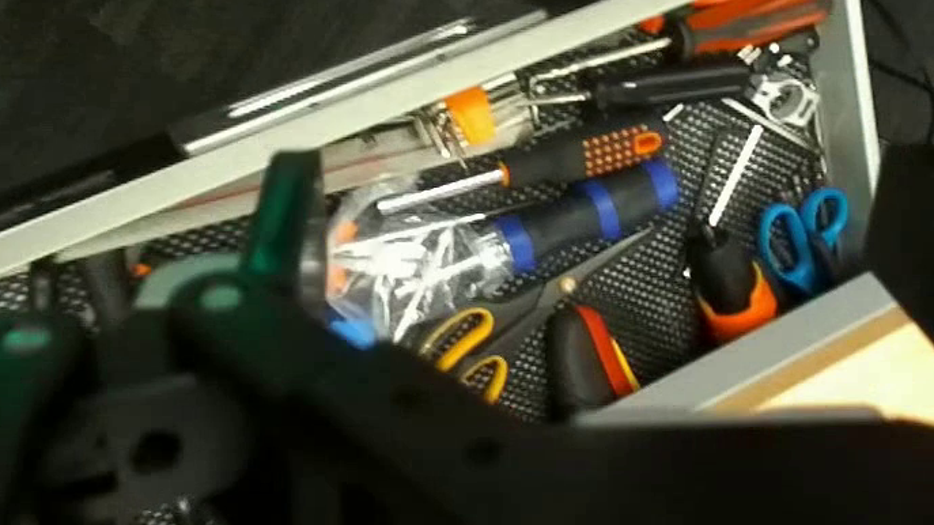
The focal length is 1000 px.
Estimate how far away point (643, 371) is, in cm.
71.9
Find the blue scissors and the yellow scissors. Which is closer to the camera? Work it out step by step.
Blue scissors: pixel (815, 225), depth ≈ 75.1 cm
Yellow scissors: pixel (494, 323), depth ≈ 64.8 cm
Compare the depths: 64.8 < 75.1
Closer to the camera: yellow scissors
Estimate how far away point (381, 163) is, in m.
0.596
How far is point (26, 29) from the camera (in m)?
1.203
